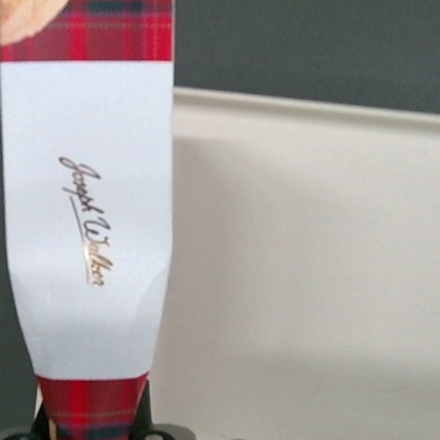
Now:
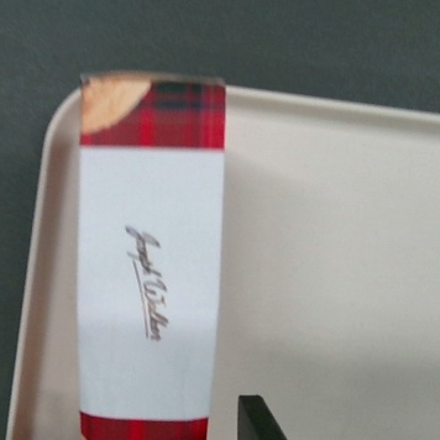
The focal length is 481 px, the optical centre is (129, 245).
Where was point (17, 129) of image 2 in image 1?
hidden
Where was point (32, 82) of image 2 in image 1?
hidden
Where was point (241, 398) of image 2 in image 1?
on the gripper
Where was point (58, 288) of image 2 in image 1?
hidden
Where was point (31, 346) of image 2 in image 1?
hidden
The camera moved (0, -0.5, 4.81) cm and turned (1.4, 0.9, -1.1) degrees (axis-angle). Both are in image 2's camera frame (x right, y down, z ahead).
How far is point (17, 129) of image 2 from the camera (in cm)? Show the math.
Same point in image 1: hidden, so can't triangulate
Depth by eye: about 20.9 cm
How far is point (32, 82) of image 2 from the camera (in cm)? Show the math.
Same point in image 1: hidden, so can't triangulate
Depth by eye: about 20.6 cm
